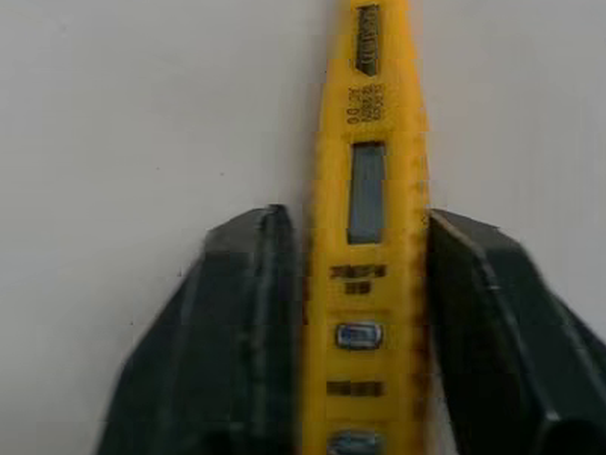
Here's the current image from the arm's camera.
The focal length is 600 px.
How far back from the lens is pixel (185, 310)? The estimated depth of pixel (185, 310) from the camera is 6.8 centimetres.
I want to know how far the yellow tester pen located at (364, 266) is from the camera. The estimated depth of the yellow tester pen located at (364, 266) from the camera is 8.9 centimetres.
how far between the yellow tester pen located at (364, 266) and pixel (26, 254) The 3D distance between the yellow tester pen located at (364, 266) and pixel (26, 254) comes to 6.2 centimetres.
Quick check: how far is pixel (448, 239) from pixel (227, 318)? The 3D distance between pixel (448, 239) and pixel (227, 318) comes to 3.5 centimetres.
